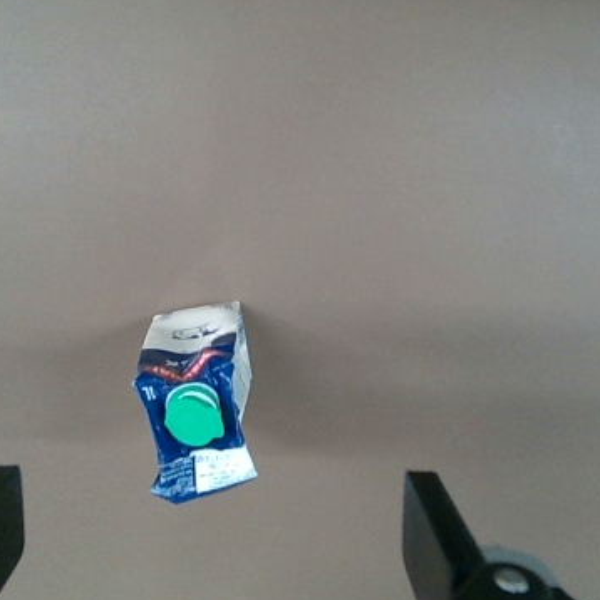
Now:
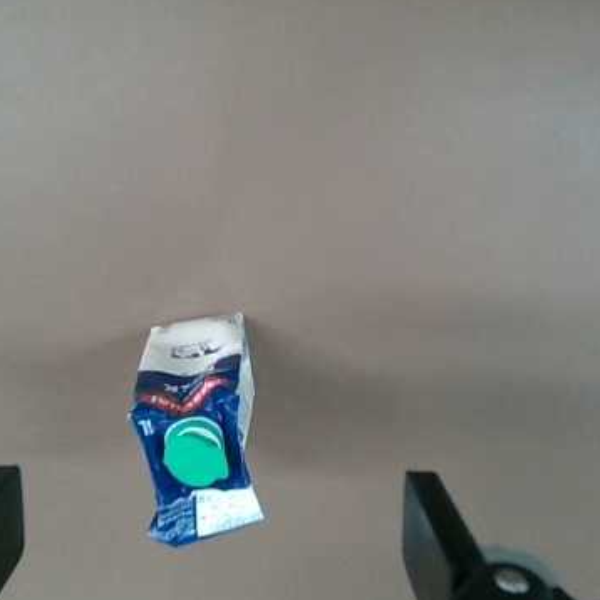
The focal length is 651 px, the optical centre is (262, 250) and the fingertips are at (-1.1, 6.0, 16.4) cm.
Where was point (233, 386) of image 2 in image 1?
[228, 356]
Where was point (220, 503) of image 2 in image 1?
[217, 462]
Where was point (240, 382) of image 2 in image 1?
[235, 357]
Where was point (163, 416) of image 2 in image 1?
[164, 383]
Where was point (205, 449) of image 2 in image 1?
[202, 410]
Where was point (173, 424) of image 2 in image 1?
[173, 389]
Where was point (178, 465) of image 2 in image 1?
[178, 425]
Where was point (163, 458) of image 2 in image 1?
[164, 420]
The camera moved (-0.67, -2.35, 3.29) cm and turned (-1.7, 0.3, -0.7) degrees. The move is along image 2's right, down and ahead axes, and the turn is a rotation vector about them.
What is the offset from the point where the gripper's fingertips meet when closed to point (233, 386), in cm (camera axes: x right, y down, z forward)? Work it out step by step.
In image 1: (228, 356)
Lens distortion: small
Corrected for the turn = (228, 356) rotated by (1.7, -0.3, 0.7) degrees = (224, 336)
Parallax in y = 336 - 386 = -50 px
Pixels from centre = 336 - 250 = 86 px
Depth = (focal length × move down - pixels from centre × move ahead) / parallax = (651 × (-2.35) - 86 × 3.29) / (-50) = (-1529.85 - 282.94) / (-50) = -1812.79 / (-50) = 36.3 cm
Right of the camera = (x - centre x) × depth / focal length = (233 - 262) × 36.3 / 651 = -1.6 cm
Down from the camera = (y - centre y) × depth / focal length = (386 - 250) × 36.3 / 651 = 7.6 cm
From the fingertips = (right, down, depth) - fingertips = (-1.6, 7.6, 36.3) - (-1.1, 6.0, 16.4) = (-0.5, 1.6, 19.9) cm
Would the fingertips close on that exact spot? no
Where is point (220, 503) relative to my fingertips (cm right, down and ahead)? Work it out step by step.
In image 1: (217, 462)
Lens distortion: small
Corrected for the turn = (217, 462) rotated by (1.7, -0.3, 0.7) degrees = (212, 440)
Parallax in y = 440 - 503 = -63 px
Pixels from centre = 440 - 250 = 190 px
Depth = (focal length × move down - pixels from centre × move ahead) / parallax = (651 × (-2.35) - 190 × 3.29) / (-63) = (-1529.85 - 625.1) / (-63) = -2154.95 / (-63) = 34.2 cm
Right of the camera = (x - centre x) × depth / focal length = (220 - 262) × 34.2 / 651 = -2.2 cm
Down from the camera = (y - centre y) × depth / focal length = (503 - 250) × 34.2 / 651 = 13.3 cm
From the fingertips = (right, down, depth) - fingertips = (-2.2, 13.3, 34.2) - (-1.1, 6.0, 16.4) = (-1.1, 7.3, 17.8) cm
Would the fingertips close on that exact spot? no
